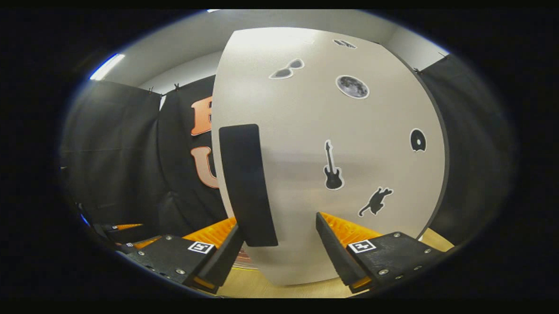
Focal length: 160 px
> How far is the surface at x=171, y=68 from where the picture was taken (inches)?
56.1 in
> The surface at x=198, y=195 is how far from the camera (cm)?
97.5 cm
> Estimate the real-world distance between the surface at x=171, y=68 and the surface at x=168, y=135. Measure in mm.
1603 mm
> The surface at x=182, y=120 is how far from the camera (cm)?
93.2 cm
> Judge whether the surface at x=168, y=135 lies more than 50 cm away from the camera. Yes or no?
Yes
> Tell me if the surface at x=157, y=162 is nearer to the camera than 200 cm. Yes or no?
Yes
